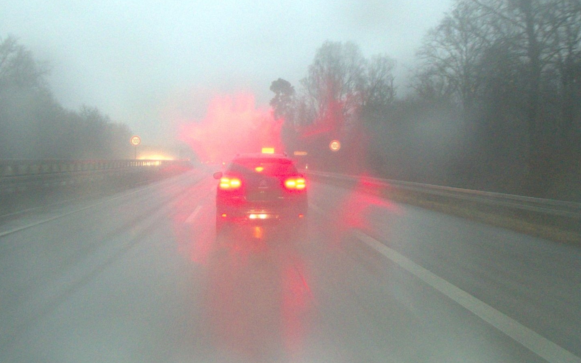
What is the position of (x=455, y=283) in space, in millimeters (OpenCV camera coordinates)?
(2048, 1210, 8276)

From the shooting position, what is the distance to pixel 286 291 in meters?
11.5

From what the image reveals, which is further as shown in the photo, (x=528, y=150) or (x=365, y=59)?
(x=365, y=59)

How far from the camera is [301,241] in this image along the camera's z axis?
1163cm

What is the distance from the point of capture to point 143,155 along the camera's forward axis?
46990 mm

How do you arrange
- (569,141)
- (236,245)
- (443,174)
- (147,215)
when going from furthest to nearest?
(147,215)
(443,174)
(569,141)
(236,245)

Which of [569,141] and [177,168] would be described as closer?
[569,141]

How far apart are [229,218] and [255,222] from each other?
0.50 m

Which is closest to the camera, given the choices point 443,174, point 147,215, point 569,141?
point 569,141

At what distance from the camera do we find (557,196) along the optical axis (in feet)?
70.5

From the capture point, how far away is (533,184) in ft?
77.4

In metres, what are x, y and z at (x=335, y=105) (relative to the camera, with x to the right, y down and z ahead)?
(3.31, -5.32, 47.99)

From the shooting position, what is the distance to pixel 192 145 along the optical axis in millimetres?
47555

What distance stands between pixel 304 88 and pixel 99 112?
1489 centimetres

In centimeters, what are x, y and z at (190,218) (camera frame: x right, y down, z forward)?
(-175, 62, 1148)

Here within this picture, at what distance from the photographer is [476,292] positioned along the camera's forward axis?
7827 mm

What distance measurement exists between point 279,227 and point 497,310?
509 cm

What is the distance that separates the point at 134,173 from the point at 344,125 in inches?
616

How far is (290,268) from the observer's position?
38.1 ft

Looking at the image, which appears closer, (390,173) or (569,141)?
(569,141)

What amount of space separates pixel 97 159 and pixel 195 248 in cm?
3679

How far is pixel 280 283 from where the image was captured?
11.4 m

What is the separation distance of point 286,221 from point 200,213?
154 centimetres
